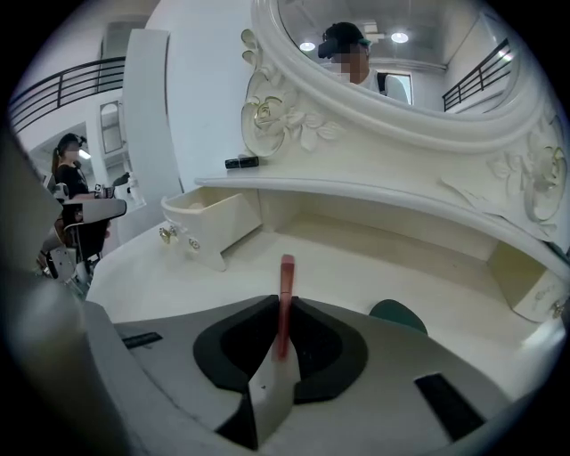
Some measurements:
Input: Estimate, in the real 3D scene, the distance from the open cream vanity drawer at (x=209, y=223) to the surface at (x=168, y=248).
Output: 5.6 in.
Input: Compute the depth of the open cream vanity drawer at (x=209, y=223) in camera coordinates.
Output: 4.9 in.
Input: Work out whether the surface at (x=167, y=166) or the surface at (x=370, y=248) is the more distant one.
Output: The surface at (x=167, y=166).
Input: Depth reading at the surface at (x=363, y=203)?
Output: 7.6 in.
